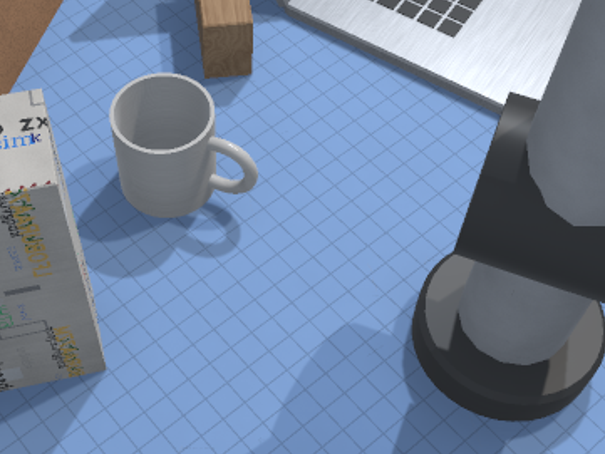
Input: The block located at [222, 9] is how far from the spot at [27, 10]? Round it.
Output: The distance is about 16 cm.
Input: From the camera, how far is the block located at [222, 9]? Round it.
Output: Roughly 74 cm from the viewpoint.
Input: i need the depth for the spot at [367, 406]
Round it.
Output: Estimated at 63 cm.
Input: which one is more distant the spot at [327, 106] or the spot at [429, 277]
Output: The spot at [327, 106], I'd say.
Input: The mug located at [165, 126]: less than 200 cm from camera?
Output: Yes.
